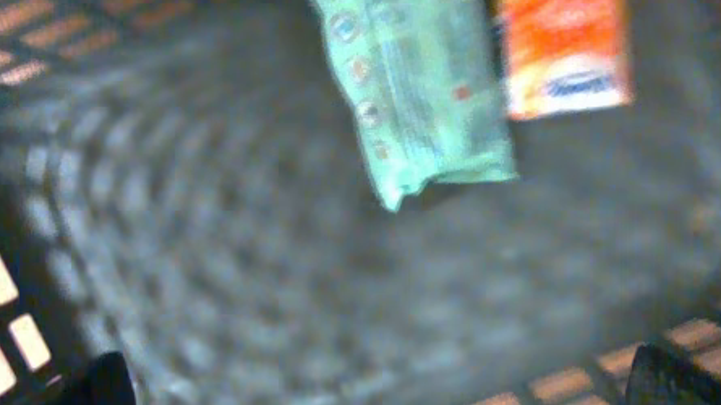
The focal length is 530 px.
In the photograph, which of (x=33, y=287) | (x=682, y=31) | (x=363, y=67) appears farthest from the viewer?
(x=33, y=287)

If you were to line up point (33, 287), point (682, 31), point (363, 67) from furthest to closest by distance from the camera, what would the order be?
point (33, 287)
point (682, 31)
point (363, 67)

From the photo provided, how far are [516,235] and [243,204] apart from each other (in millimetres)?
140

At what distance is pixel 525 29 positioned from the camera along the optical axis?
22.3 centimetres

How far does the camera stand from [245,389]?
11.43 inches

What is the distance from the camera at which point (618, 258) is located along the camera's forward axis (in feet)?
0.870

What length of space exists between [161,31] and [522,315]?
226 millimetres

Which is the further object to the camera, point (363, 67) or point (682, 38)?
point (682, 38)

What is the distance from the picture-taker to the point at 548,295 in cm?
27.0

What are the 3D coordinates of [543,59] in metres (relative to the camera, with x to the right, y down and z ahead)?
(0.080, -0.062, 0.224)

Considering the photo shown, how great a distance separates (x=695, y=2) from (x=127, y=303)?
323 millimetres

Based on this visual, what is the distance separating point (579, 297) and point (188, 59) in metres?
0.231

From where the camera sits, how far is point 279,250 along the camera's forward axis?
27.5cm

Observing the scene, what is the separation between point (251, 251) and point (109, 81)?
10.9 centimetres

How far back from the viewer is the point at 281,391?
28.9 cm

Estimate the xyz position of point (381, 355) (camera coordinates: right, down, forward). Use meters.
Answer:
(0.012, 0.081, 0.281)

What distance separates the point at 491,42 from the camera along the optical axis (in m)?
0.230

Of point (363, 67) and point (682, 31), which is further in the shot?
point (682, 31)

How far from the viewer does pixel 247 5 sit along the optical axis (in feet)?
0.817

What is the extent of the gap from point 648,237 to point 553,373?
8.5 cm

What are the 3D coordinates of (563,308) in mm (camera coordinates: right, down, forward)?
(106, 55, 271)

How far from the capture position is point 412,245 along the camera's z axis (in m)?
0.270
